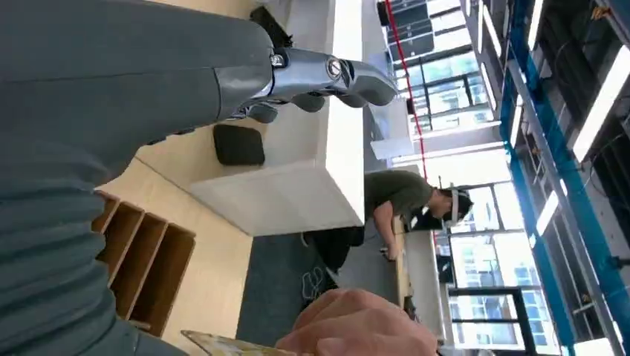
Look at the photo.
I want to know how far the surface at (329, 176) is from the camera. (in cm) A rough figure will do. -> around 48 cm
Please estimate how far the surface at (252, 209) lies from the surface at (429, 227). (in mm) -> around 2241 mm
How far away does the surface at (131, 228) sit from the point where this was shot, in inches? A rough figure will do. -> around 12 in
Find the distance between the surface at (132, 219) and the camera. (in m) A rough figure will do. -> around 0.31 m
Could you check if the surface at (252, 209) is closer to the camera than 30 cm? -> nope
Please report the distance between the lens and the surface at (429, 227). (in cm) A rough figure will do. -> around 255 cm
